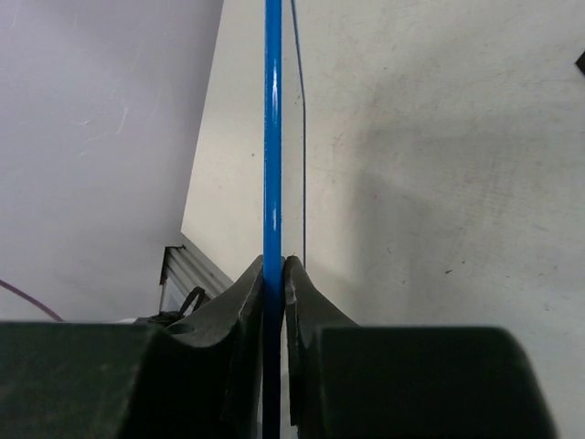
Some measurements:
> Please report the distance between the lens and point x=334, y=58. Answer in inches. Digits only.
17
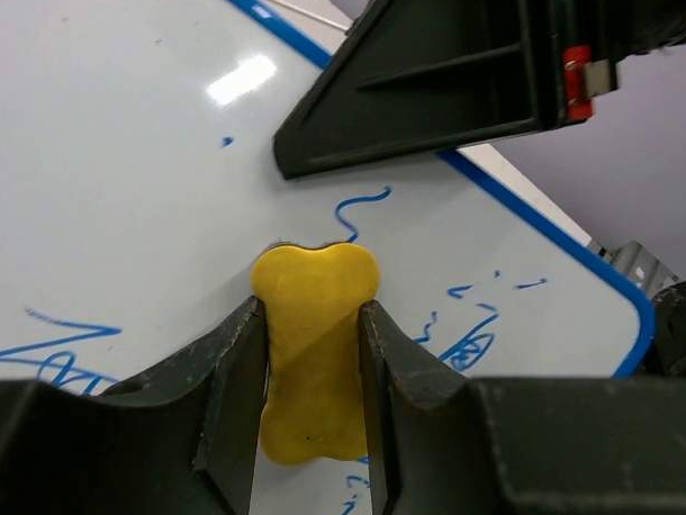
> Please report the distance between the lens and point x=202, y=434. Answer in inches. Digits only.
3
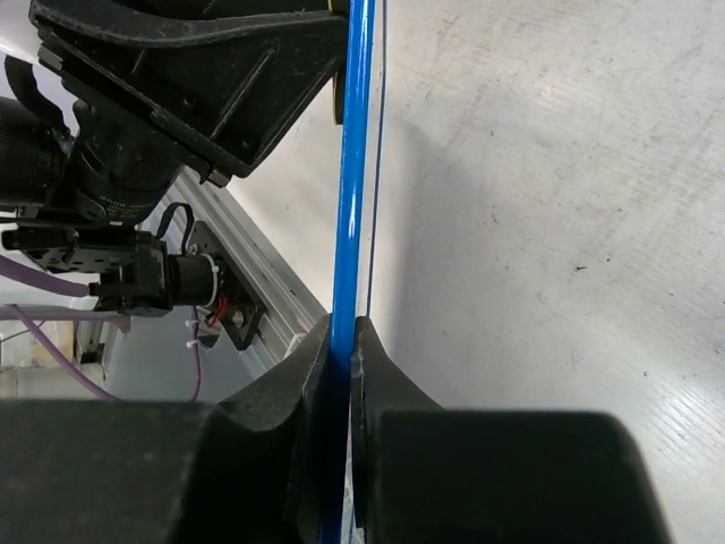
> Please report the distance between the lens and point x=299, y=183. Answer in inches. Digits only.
18
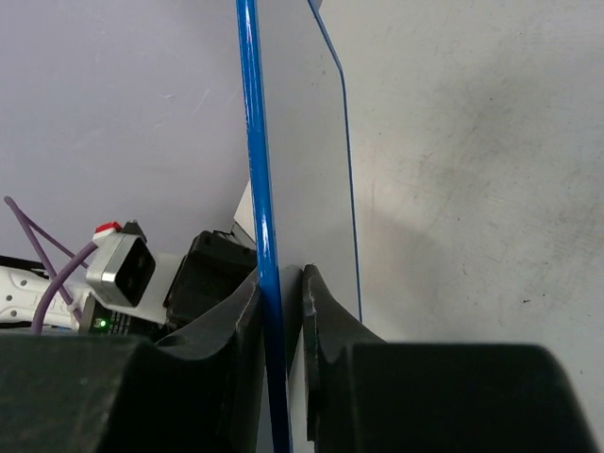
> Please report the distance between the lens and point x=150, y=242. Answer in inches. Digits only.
32
